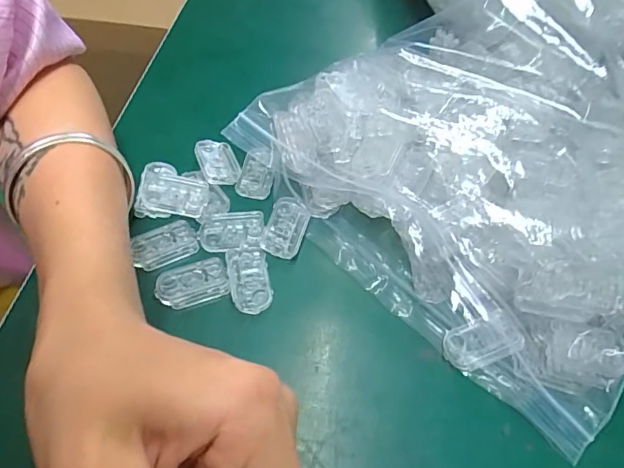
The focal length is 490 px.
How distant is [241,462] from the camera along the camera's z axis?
0.125m

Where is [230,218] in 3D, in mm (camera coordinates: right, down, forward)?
(-46, -9, 277)

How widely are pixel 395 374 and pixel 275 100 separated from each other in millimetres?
172

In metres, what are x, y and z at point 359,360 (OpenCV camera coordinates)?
(0.023, 0.063, 0.242)

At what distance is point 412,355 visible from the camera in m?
0.244

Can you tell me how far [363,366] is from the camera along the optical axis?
24.0 cm

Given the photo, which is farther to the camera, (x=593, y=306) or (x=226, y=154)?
(x=226, y=154)

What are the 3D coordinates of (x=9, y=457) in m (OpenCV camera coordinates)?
(-0.133, 0.098, 0.213)

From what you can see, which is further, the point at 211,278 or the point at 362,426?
the point at 211,278

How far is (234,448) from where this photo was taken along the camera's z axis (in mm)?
125

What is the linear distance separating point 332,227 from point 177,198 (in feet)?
0.298

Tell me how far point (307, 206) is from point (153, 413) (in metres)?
0.171

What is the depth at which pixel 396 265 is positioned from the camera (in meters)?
0.271

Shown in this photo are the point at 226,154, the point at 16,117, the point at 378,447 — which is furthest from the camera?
the point at 226,154

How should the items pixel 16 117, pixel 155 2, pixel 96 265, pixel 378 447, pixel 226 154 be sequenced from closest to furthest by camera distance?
pixel 96 265
pixel 378 447
pixel 16 117
pixel 226 154
pixel 155 2

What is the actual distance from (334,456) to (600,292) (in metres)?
0.140

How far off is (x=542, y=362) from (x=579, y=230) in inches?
2.55

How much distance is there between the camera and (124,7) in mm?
1195

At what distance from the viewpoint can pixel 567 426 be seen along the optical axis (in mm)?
225

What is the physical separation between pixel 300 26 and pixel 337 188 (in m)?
0.179

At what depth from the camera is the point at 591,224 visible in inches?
8.60

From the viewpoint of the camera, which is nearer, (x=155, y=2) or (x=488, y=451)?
(x=488, y=451)

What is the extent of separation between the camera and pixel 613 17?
322 mm
